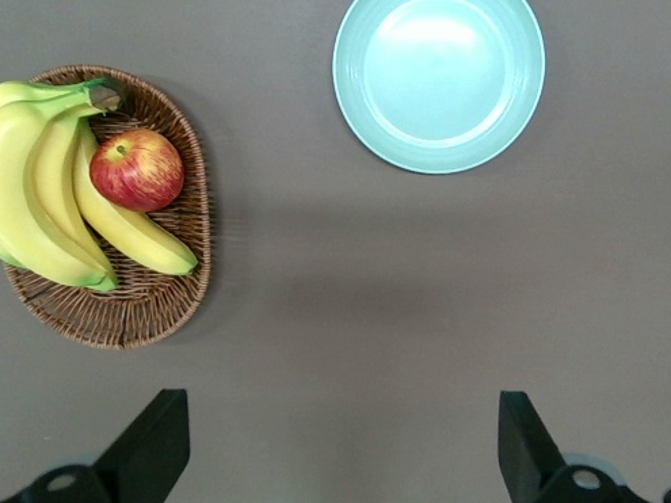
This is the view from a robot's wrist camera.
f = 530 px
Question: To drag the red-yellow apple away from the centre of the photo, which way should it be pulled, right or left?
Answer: Left

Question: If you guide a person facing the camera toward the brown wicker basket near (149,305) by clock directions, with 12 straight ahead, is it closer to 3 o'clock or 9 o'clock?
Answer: 3 o'clock

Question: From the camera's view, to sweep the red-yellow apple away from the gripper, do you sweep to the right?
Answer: No

